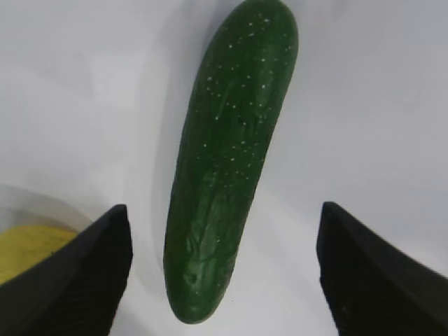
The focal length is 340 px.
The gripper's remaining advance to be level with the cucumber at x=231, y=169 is 3.9 cm.
